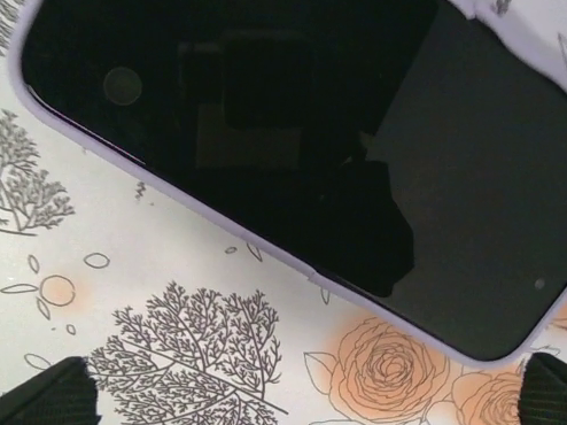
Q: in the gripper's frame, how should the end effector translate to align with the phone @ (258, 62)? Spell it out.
left by one centimetre and up by five centimetres

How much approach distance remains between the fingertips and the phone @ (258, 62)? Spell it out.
four centimetres

